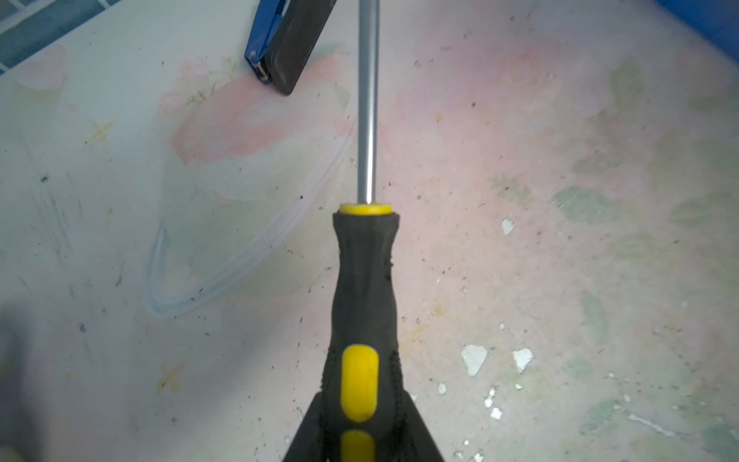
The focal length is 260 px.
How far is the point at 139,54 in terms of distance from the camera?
0.815 ft

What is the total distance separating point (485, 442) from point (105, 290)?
0.308 m

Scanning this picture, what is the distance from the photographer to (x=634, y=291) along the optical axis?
0.191 metres

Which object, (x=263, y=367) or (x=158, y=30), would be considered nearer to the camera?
(x=263, y=367)

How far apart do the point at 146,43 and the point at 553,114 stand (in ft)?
1.248

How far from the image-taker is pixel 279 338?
195 mm

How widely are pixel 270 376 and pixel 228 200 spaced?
0.444 ft

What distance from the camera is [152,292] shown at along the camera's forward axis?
0.206m

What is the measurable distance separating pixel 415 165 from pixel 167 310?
0.225 metres

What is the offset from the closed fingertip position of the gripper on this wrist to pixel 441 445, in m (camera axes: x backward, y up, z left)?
(-0.083, -0.078, -0.056)

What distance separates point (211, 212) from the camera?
21.6 cm

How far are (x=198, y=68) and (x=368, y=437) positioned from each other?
0.308m

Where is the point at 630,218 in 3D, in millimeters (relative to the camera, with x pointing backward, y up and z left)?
(-201, 19, -209)

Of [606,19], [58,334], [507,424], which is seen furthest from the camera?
[606,19]

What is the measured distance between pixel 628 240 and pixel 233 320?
309 millimetres

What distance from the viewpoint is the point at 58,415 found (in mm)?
192

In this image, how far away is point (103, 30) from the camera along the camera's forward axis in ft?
0.841

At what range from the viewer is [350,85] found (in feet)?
0.756

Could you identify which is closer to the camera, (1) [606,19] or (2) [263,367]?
(2) [263,367]

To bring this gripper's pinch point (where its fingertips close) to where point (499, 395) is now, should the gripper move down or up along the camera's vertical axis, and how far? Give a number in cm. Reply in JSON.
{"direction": "down", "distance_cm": 4.8}

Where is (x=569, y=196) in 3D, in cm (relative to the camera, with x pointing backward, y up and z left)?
(-20.5, 3.6, -16.5)

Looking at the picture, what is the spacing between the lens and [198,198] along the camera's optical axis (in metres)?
0.218

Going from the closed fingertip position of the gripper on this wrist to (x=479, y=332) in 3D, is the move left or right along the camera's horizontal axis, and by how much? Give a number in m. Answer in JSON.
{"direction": "right", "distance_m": 0.087}

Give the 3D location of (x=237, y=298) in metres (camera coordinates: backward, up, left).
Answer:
(-0.202, -0.039, 0.097)

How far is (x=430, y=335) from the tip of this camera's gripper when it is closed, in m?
0.110

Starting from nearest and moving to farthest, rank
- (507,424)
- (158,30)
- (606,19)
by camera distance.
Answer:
(507,424) → (606,19) → (158,30)

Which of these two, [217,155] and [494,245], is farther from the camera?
[217,155]
